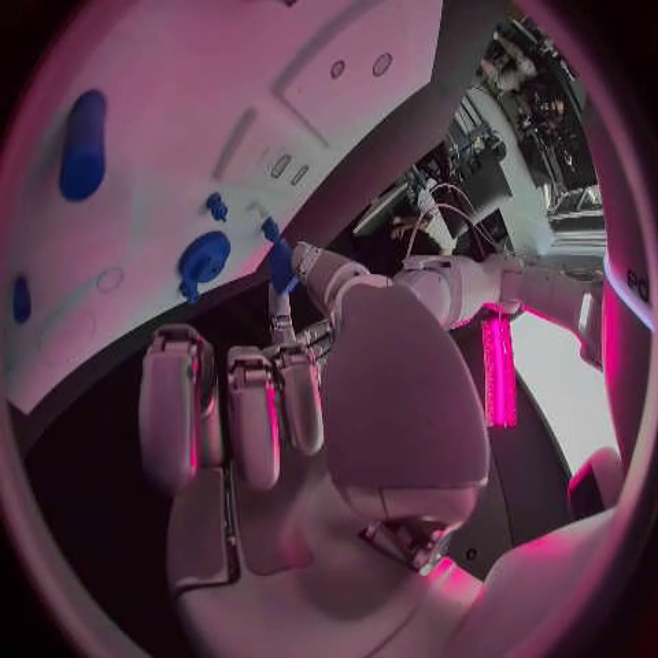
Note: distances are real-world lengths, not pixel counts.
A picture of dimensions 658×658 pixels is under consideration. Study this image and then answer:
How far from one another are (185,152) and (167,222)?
1.96 inches

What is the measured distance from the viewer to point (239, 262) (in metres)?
0.261

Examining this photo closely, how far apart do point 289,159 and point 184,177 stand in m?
0.096

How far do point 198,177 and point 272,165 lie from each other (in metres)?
0.066

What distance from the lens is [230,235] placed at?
7.39 inches

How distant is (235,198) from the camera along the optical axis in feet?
0.476

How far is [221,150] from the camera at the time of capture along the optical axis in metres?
0.093

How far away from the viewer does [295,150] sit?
0.455 ft

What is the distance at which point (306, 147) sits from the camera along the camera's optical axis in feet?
0.476

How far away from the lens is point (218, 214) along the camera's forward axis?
0.126 meters

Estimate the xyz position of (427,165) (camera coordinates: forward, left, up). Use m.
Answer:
(0.610, -0.449, 0.570)

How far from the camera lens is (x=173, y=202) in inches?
3.70

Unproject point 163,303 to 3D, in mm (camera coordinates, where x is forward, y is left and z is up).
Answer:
(170, 190, 24)

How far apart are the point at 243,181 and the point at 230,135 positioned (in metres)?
0.041

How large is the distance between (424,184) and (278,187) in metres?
1.297

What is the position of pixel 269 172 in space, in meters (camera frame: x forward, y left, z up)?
(0.140, 0.049, 0.113)

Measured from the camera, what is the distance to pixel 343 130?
0.153 m
